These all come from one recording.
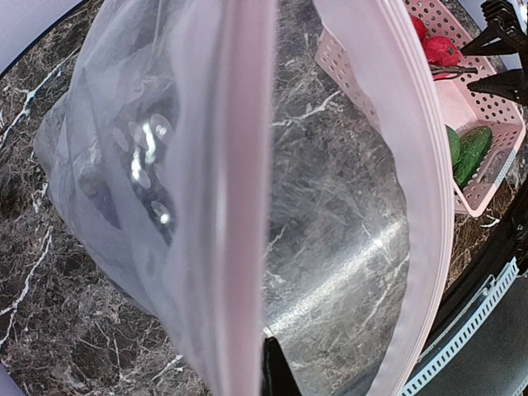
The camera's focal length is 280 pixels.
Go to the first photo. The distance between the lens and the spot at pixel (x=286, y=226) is 0.331 m.
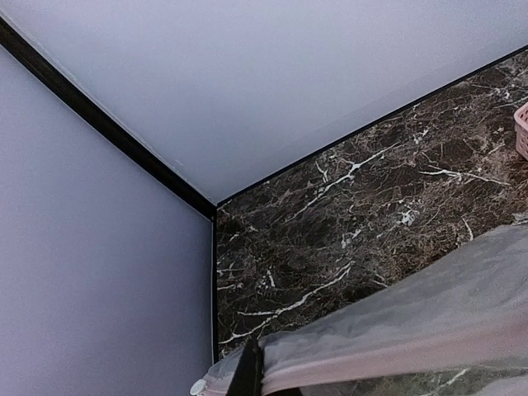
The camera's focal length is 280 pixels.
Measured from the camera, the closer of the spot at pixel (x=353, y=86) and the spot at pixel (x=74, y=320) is the spot at pixel (x=74, y=320).
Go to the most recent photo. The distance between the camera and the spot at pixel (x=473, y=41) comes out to 0.436 m.
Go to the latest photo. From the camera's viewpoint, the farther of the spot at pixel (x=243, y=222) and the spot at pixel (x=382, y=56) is the spot at pixel (x=243, y=222).
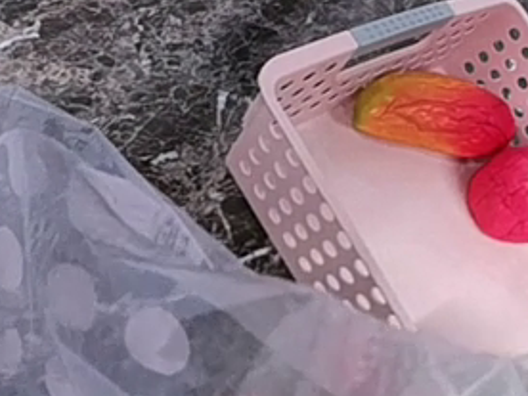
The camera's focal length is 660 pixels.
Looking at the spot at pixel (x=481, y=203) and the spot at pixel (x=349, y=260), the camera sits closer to the spot at pixel (x=349, y=260).
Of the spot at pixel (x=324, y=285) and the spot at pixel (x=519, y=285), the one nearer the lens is the spot at pixel (x=324, y=285).
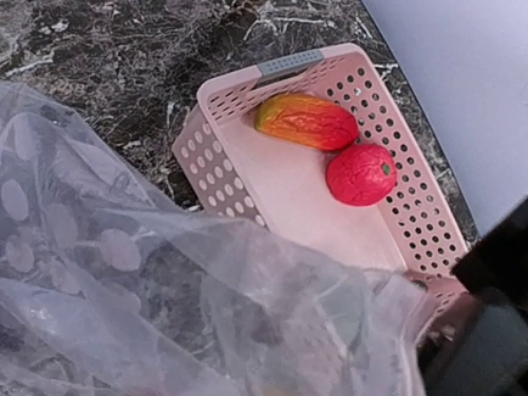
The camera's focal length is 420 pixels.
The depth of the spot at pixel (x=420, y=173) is 0.406 m.
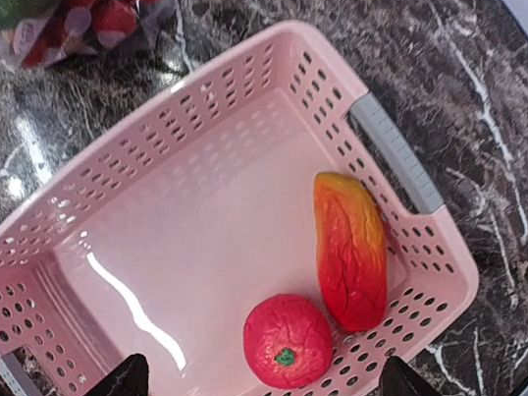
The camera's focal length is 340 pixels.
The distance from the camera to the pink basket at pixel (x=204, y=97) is 0.202 m.
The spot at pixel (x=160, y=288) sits 0.244 m from the camera.
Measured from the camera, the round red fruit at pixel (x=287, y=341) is 0.189 m away.
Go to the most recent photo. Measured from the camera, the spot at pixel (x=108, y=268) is 0.243 m away.
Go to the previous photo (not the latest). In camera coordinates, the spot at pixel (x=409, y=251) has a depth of 0.451 m.
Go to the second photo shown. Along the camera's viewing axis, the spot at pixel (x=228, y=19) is 0.432 m out.
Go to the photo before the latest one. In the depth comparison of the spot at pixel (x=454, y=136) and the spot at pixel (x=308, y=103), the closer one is the spot at pixel (x=308, y=103).
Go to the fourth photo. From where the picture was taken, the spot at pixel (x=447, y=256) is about 0.418 m away.
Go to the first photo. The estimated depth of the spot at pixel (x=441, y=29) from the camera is 0.306 m.
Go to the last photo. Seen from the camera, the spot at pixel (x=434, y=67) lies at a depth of 0.277 m.
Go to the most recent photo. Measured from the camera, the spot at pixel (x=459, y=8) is 0.287 m away.
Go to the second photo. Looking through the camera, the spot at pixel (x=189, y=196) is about 0.719 m away.
